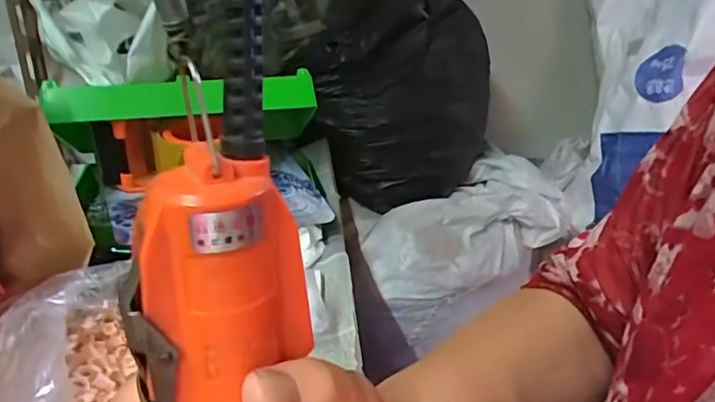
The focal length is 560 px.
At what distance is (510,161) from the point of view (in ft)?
2.398

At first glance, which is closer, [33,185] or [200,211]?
[200,211]

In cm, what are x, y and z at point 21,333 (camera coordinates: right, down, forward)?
(-18.2, 7.2, 30.2)

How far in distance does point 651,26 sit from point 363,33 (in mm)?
442

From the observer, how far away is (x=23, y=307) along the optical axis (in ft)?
1.016

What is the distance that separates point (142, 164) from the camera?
0.522m

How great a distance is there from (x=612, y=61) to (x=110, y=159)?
0.692 metres

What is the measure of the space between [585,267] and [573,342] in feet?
0.161

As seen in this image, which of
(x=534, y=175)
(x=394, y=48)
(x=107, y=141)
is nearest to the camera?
(x=107, y=141)

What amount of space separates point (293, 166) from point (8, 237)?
291mm

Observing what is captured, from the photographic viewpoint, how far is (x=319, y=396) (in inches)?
6.25

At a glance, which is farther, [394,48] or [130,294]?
[394,48]

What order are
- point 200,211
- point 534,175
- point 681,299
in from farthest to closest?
point 534,175
point 681,299
point 200,211

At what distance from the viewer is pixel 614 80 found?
0.811 meters

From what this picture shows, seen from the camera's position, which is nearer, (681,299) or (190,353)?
(190,353)

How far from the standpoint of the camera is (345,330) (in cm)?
43.2

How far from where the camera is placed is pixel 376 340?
0.660 m

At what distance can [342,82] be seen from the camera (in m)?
0.600

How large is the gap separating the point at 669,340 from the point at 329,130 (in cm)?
45.8

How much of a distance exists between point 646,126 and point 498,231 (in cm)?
26.0

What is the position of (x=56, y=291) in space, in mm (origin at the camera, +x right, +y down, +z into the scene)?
(-177, 53, 327)

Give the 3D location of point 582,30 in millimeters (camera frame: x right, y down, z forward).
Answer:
(406, -307, 1004)

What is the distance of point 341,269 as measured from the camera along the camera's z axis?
0.504 m
